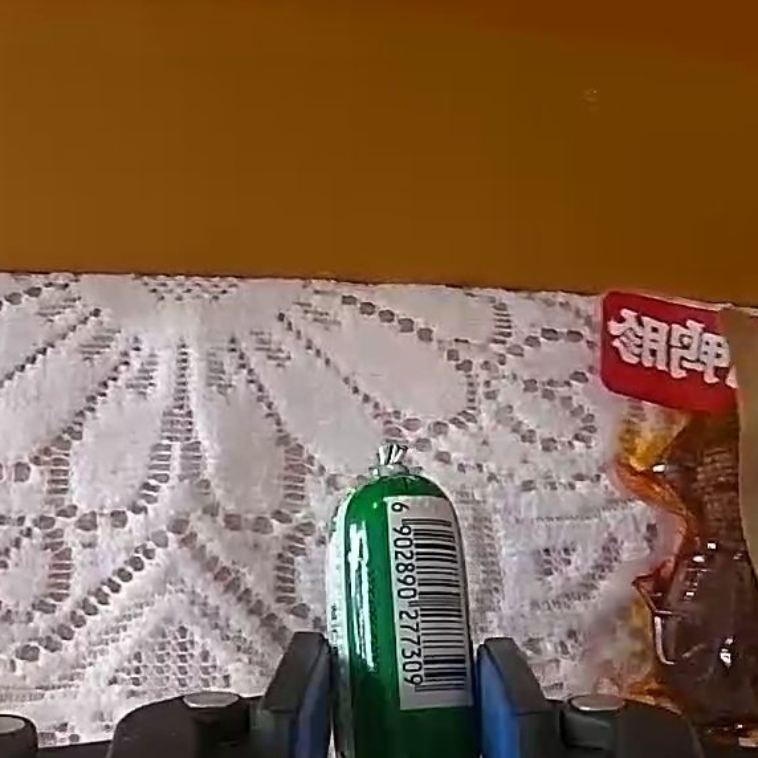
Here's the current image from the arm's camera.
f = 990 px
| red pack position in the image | 663,349 |
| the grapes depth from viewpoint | No grapes in this image |
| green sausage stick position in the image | 404,589 |
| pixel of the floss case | No floss case visible |
